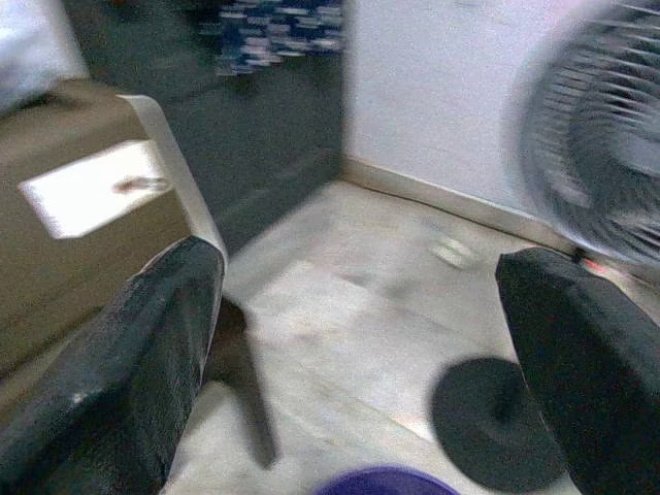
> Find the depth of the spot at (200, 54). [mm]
Its depth is about 933mm.
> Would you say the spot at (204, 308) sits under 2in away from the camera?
no
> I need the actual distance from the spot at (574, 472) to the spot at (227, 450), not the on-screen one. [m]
0.896m
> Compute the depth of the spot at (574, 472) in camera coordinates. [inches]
The spot at (574, 472) sits about 2.9in away.
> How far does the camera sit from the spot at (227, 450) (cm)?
Looks like 84.8cm.
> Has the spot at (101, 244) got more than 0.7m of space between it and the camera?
no
